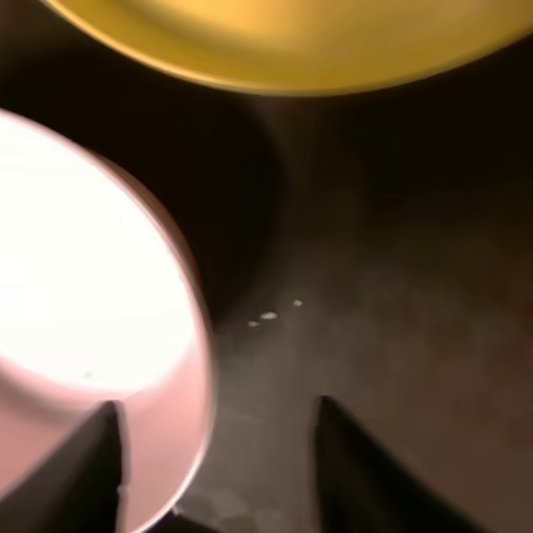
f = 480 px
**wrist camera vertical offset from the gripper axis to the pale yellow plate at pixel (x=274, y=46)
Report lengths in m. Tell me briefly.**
0.071 m up.

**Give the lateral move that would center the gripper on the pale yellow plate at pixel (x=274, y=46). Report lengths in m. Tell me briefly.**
Around 0.016 m to the right.

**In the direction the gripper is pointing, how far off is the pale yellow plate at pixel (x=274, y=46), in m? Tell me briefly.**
Roughly 0.061 m.

